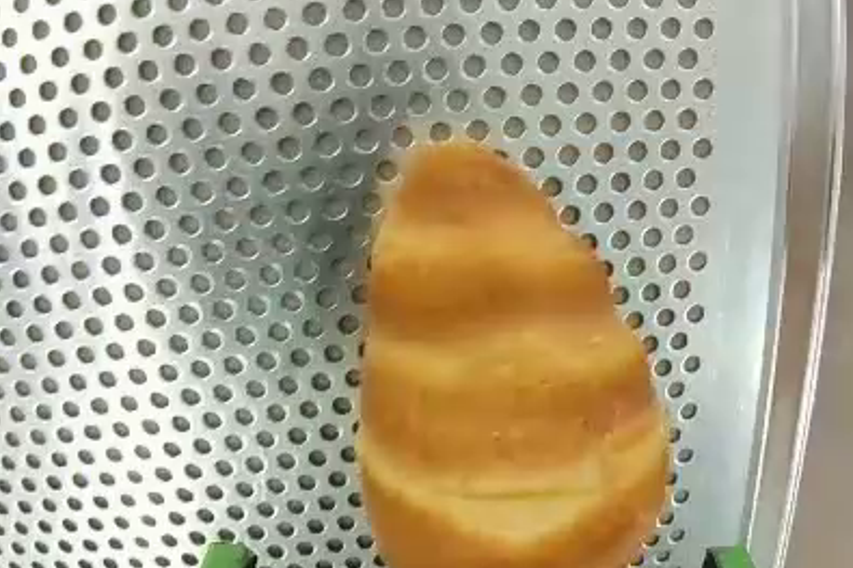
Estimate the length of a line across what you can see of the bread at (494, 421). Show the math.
Real span ≈ 6.3 cm
Edges: (361, 421), (664, 421)
Span in pixels = 664 - 361 = 303 px
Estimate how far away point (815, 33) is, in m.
0.159
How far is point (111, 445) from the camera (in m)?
0.183
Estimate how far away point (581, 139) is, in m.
0.169
